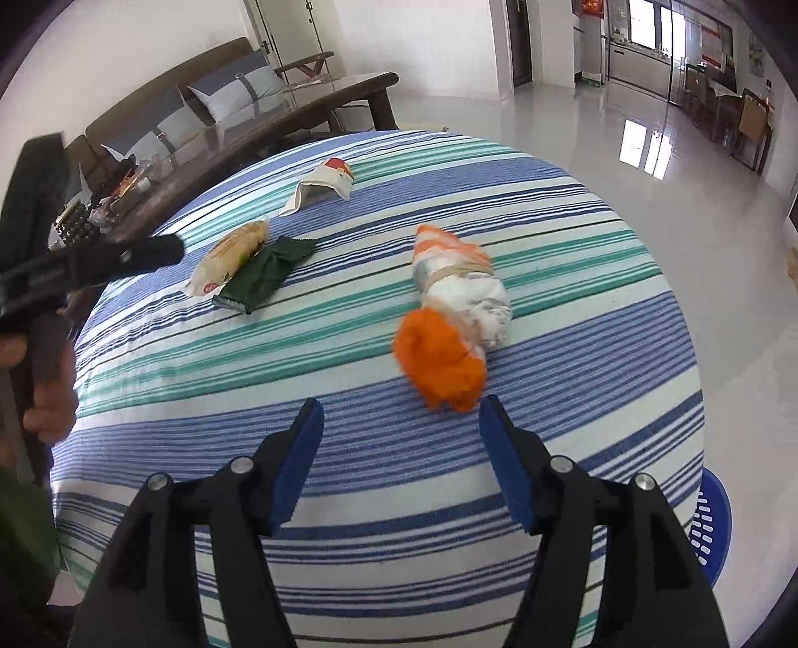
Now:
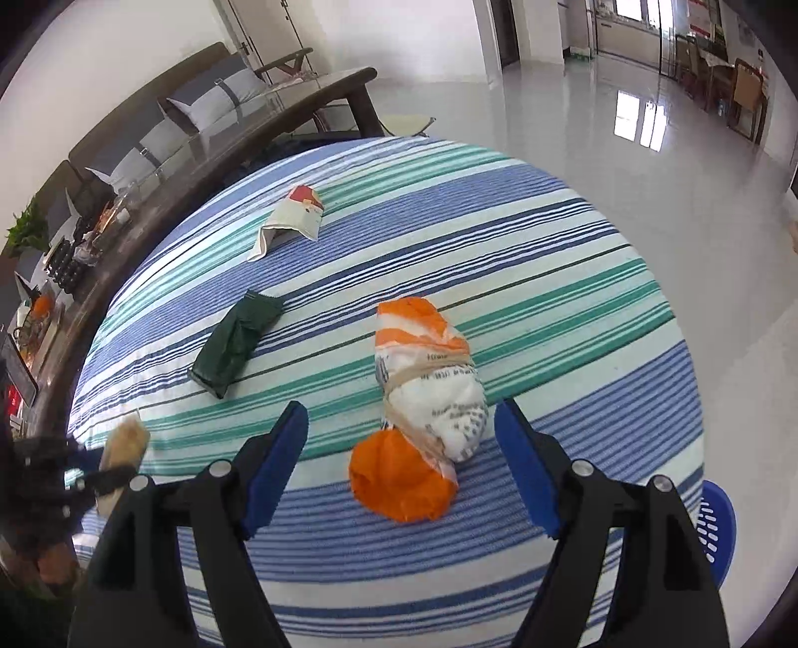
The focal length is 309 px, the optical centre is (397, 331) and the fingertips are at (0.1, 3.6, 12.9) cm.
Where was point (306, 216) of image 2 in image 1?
[340, 179]
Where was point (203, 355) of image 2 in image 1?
[234, 281]
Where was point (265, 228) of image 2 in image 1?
[303, 184]
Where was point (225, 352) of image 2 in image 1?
[258, 278]
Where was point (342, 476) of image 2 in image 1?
[370, 380]
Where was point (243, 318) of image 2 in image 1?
[278, 251]
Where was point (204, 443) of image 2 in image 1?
[221, 363]
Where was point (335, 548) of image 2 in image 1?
[359, 451]
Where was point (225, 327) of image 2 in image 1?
[259, 259]
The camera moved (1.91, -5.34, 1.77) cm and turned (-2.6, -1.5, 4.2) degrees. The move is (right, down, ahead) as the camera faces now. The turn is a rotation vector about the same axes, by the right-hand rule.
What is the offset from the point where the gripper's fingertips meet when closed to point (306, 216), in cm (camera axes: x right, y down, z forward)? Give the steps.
Match in image 1: (340, 179)
Lens distortion: too large to triangulate
Estimated depth: about 24.1 cm
Right of the camera: about -7.7 cm
Down from the camera: about -9.8 cm
Offset = (right, down, depth) - fingertips = (-7.7, -9.8, 24.1) - (0.1, 3.6, 12.9) = (-7.8, -13.4, 11.2) cm
Is that point where the fingertips would close? no
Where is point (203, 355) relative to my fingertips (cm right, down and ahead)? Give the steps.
Match in image 1: (234, 281)
Lens distortion: too large to triangulate
Estimated depth: about 18.7 cm
Right of the camera: about -13.7 cm
Down from the camera: about 1.7 cm
Offset = (right, down, depth) - fingertips = (-13.7, 1.7, 18.7) - (0.1, 3.6, 12.9) = (-13.8, -1.9, 5.8) cm
Is that point where the fingertips would close? no
